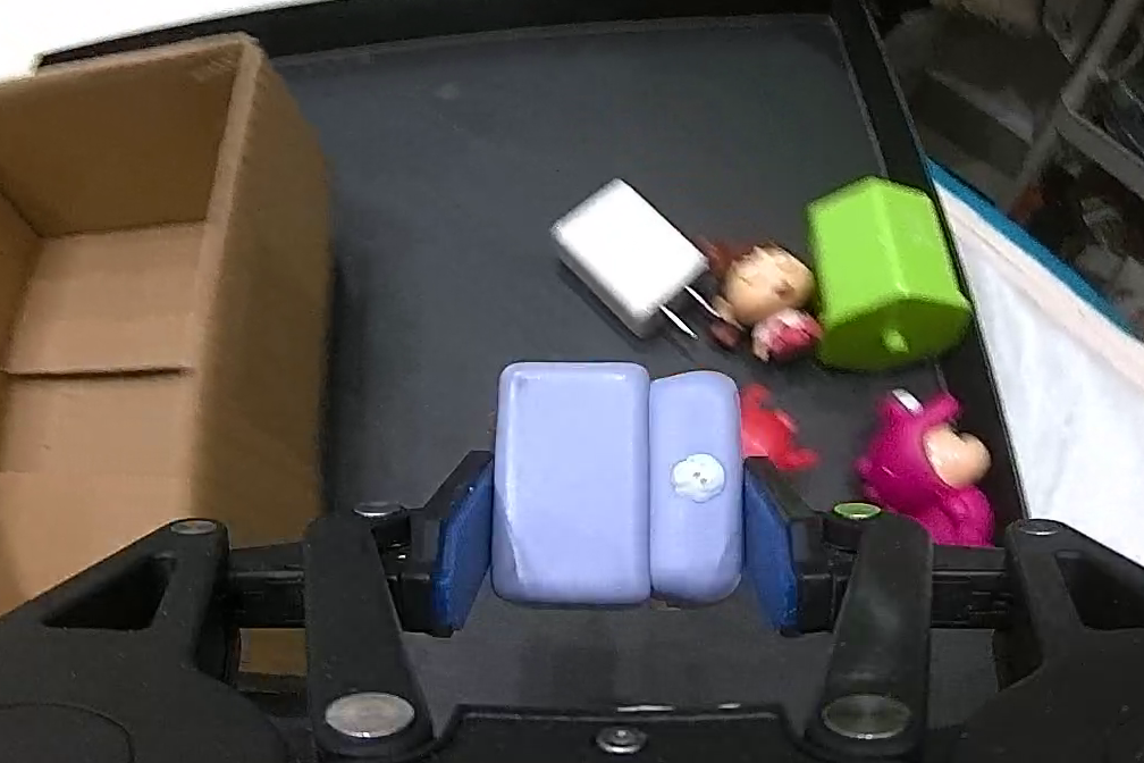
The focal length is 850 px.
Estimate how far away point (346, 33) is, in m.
0.350
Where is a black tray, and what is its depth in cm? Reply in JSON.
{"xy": [506, 85], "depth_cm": 34.9}
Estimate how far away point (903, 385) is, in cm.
28.3
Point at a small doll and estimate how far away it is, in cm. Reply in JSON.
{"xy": [767, 298], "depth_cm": 27.3}
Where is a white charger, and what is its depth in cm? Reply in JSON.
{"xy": [623, 267], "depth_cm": 28.6}
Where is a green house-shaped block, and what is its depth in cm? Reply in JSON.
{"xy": [884, 273], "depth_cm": 25.3}
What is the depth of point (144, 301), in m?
0.286
